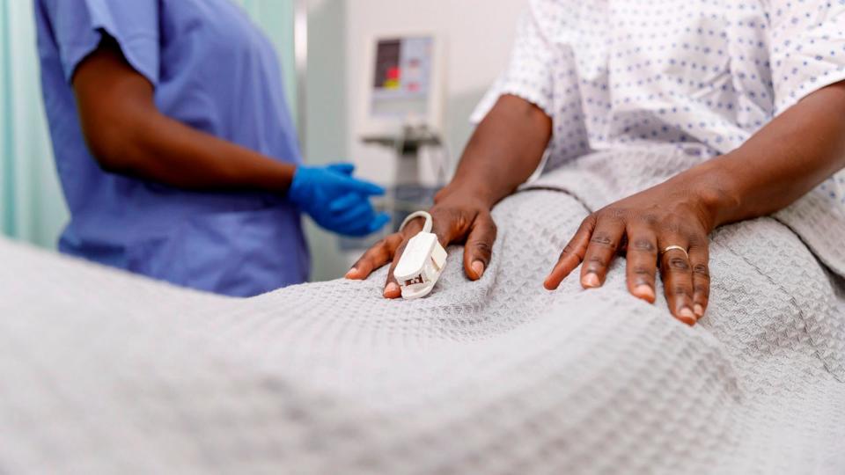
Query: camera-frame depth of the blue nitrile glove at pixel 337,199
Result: around 1.45 m
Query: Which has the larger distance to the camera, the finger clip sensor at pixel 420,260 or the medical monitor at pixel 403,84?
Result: the medical monitor
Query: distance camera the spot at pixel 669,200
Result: around 0.87 m
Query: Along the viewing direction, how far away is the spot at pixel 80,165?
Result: around 1.36 m
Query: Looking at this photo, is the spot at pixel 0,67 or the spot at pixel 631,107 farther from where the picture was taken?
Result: the spot at pixel 0,67
